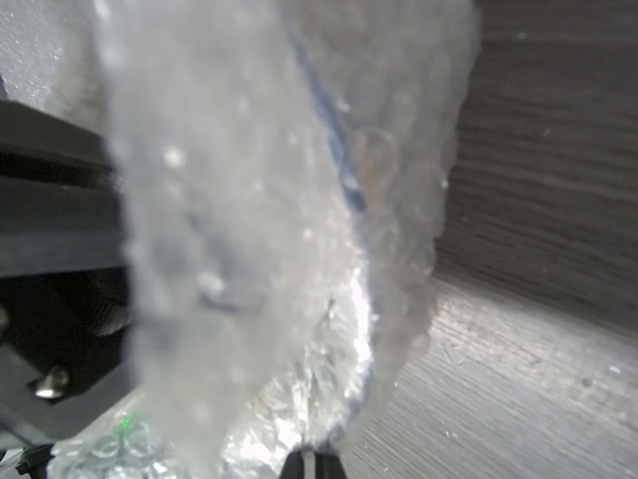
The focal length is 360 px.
As the crow flies, the surface at [536, 108] to the surface at [532, 3] is 20 mm.
The photo places the surface at [532, 3] at a depth of 78 mm.
Along the camera's viewing axis, the surface at [3, 386] is 73 mm out.
